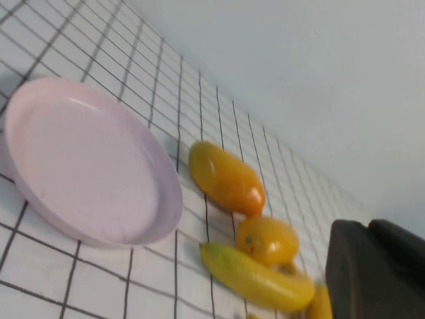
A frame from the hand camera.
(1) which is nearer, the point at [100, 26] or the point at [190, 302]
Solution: point at [190, 302]
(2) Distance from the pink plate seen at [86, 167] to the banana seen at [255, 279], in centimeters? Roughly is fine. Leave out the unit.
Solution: 19
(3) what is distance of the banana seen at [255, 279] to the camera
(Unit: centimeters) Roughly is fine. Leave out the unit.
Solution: 39
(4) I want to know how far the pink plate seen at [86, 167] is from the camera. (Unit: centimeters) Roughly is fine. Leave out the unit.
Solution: 37
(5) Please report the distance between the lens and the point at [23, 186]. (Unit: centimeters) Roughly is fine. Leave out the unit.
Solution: 29
